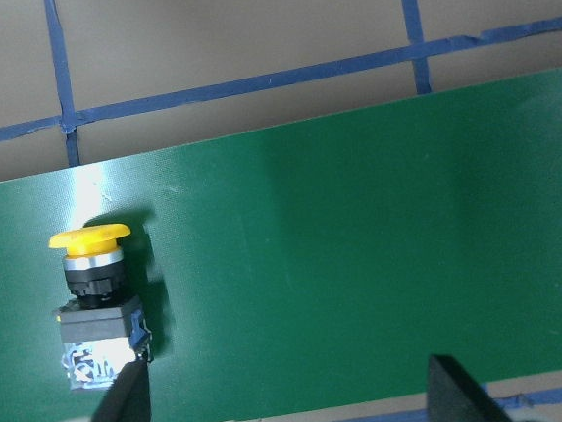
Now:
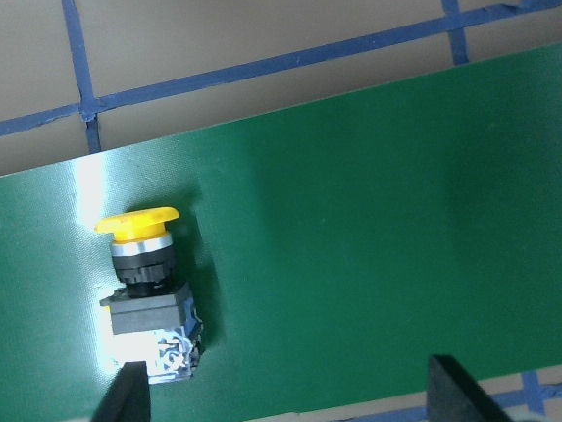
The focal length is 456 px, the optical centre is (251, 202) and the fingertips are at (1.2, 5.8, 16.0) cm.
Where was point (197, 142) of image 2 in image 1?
[157, 162]
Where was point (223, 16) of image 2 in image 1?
[201, 36]
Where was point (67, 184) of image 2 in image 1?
[32, 198]
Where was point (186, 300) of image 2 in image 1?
[134, 313]
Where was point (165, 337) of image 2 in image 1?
[110, 346]
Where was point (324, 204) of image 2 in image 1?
[273, 225]
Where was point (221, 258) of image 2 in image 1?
[171, 273]
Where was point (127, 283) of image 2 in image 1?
[78, 295]
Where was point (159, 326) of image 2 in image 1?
[105, 336]
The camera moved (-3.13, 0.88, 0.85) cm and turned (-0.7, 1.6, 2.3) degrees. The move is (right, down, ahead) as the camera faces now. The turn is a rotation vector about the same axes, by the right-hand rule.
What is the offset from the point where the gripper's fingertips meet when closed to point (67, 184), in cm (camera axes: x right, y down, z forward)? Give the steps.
In image 1: (32, 198)
Lens distortion: small
Corrected for the turn = (32, 198) rotated by (0.7, -1.6, -2.3) degrees = (16, 202)
Parallax in x = 16 - 67 = -51 px
Pixels from centre = 16 - 251 = -235 px
Depth = (focal length × move right - pixels from centre × move ahead) / parallax = (456 × (-3.13) - (-235) × 0.85) / (-51) = (-1427.28 - (-199.75)) / (-51) = -1227.53 / (-51) = 24.1 cm
Right of the camera = (x - centre x) × depth / focal length = (67 - 251) × 24.1 / 456 = -9.7 cm
Down from the camera = (y - centre y) × depth / focal length = (184 - 202) × 24.1 / 456 = -1.0 cm
Offset = (right, down, depth) - fingertips = (-9.7, -1.0, 24.1) - (1.2, 5.8, 16.0) = (-10.9, -6.8, 8.1) cm
Between the fingers? no
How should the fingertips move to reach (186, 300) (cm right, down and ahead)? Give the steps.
In image 1: (134, 313)
Lens distortion: small
Corrected for the turn = (134, 313) rotated by (0.7, -1.6, -2.3) degrees = (125, 313)
Parallax in x = 125 - 186 = -61 px
Pixels from centre = 125 - 251 = -126 px
Depth = (focal length × move right - pixels from centre × move ahead) / parallax = (456 × (-3.13) - (-126) × 0.85) / (-61) = (-1427.28 - (-107.1)) / (-61) = -1320.18 / (-61) = 21.6 cm
Right of the camera = (x - centre x) × depth / focal length = (186 - 251) × 21.6 / 456 = -3.1 cm
Down from the camera = (y - centre y) × depth / focal length = (300 - 202) × 21.6 / 456 = 4.6 cm
Offset = (right, down, depth) - fingertips = (-3.1, 4.6, 21.6) - (1.2, 5.8, 16.0) = (-4.3, -1.2, 5.6) cm
Between the fingers? no
